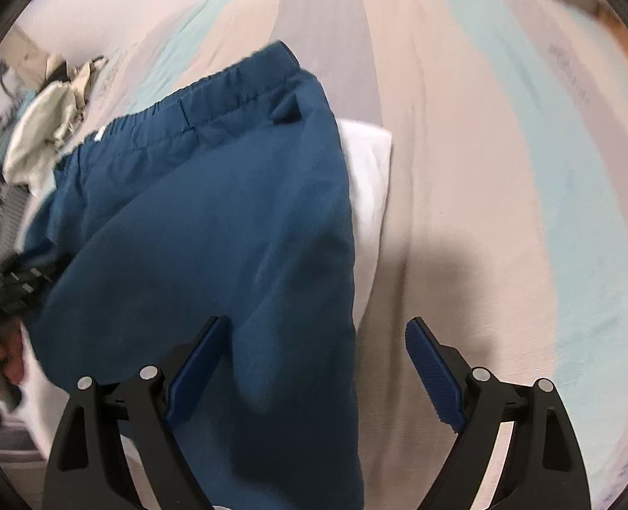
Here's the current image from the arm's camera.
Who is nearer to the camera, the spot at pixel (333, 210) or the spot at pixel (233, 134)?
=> spot at pixel (333, 210)
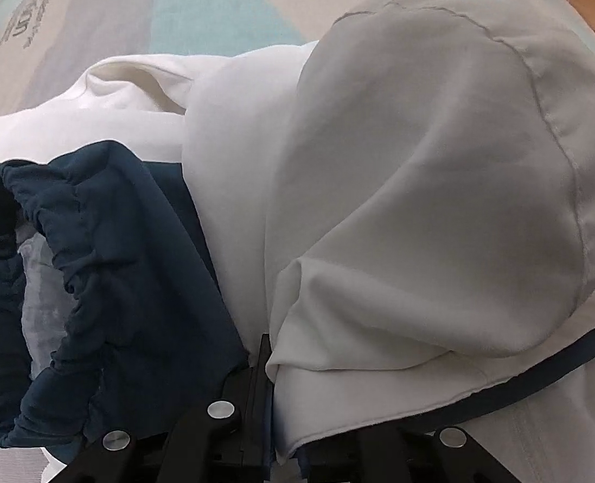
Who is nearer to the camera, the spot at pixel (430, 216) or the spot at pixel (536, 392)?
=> spot at pixel (430, 216)
